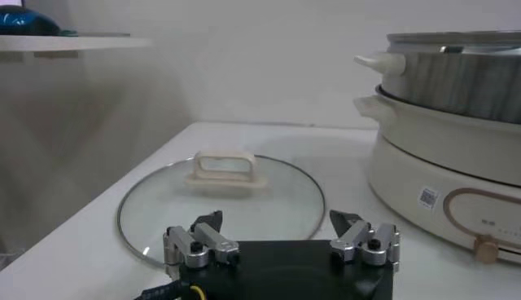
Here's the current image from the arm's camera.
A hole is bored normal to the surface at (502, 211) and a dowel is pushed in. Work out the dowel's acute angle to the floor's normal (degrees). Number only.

88

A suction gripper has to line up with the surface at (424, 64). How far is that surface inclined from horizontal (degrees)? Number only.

86

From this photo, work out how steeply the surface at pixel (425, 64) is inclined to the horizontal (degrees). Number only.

87

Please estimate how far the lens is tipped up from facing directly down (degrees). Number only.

67

